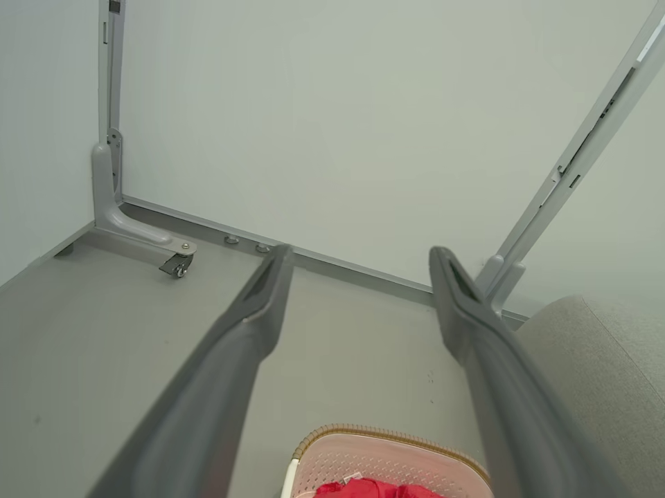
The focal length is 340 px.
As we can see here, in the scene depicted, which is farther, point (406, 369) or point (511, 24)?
point (406, 369)

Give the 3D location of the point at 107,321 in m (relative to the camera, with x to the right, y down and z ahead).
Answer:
(-0.420, 0.136, 0.649)

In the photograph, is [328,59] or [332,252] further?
[332,252]

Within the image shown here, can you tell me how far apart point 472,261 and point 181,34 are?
0.830 m

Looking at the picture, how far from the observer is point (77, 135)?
0.589m

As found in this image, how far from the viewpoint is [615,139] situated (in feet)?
2.268

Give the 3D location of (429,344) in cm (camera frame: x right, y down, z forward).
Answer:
(24.8, 24.2, 85.5)

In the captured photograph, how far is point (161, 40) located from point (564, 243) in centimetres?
102.7

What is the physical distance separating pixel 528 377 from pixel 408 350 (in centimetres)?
79.9

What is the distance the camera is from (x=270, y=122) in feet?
2.367

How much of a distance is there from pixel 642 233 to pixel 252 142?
992mm

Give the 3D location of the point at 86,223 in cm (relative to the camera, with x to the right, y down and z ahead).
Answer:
(-50.1, -5.3, 70.1)

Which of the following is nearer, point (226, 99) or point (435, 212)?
point (226, 99)

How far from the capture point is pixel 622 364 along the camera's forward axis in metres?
0.482

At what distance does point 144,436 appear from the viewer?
55mm

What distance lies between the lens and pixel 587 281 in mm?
892

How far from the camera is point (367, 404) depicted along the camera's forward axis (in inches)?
26.22

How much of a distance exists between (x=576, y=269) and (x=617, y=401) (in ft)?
1.686

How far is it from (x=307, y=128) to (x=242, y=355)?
2.337 ft

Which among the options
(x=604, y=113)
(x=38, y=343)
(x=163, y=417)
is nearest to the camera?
(x=163, y=417)

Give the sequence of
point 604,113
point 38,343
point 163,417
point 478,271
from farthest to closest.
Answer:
point 478,271 → point 604,113 → point 38,343 → point 163,417

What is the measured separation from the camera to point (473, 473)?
18.12 inches

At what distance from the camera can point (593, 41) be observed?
1.968 ft
